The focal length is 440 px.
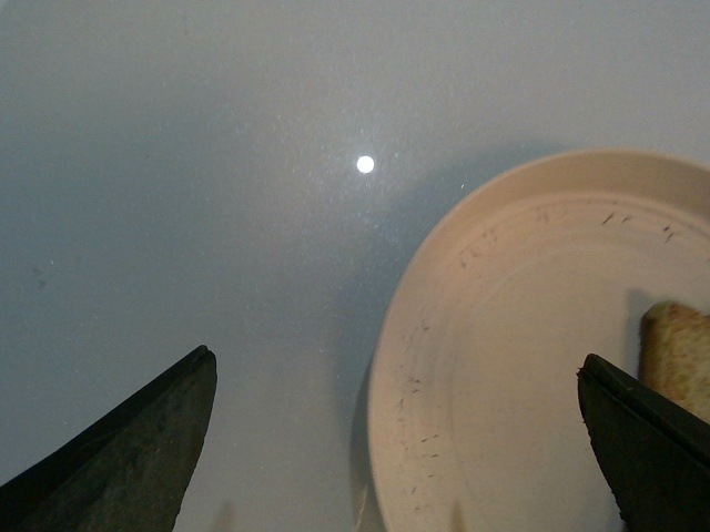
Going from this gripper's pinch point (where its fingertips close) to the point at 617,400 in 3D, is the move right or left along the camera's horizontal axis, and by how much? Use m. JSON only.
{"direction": "right", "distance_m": 0.042}

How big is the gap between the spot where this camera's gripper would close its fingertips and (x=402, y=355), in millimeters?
76

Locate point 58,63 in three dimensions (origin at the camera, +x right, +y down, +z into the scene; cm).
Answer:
(-15.3, -10.7, 22.6)

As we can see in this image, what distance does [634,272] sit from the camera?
8.19 inches

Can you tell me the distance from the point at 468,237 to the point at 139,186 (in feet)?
0.509

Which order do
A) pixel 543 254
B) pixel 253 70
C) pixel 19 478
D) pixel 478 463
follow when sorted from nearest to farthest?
1. pixel 19 478
2. pixel 478 463
3. pixel 543 254
4. pixel 253 70

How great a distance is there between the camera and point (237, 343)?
0.192 m

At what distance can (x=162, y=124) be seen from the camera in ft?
0.720

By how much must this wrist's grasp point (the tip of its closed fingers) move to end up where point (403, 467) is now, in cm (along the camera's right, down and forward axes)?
(0.9, 5.2, 6.4)

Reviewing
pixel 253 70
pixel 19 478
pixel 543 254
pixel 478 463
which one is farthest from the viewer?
pixel 253 70

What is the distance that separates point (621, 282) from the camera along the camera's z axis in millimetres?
206

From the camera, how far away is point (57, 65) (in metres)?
0.225

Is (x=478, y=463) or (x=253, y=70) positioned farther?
(x=253, y=70)

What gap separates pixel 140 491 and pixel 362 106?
202mm

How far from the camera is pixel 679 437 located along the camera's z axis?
7.2 cm

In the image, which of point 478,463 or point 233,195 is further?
point 233,195

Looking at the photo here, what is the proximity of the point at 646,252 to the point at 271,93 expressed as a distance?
0.202m

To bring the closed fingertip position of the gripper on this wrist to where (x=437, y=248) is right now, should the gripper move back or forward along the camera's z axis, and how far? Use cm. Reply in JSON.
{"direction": "forward", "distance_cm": 8.1}

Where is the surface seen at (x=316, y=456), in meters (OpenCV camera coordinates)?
(-0.015, 0.076, 0.181)

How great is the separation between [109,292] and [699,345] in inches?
9.85

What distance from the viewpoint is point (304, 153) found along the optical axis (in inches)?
8.65

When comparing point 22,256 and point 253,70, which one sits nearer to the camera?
point 22,256

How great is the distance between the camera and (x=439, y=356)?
0.606 feet

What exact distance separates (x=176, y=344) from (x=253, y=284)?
0.041 meters

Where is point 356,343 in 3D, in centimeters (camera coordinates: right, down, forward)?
(0.1, 3.1, 19.5)

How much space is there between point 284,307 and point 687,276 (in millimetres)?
190

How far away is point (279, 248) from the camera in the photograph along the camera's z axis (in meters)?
0.206
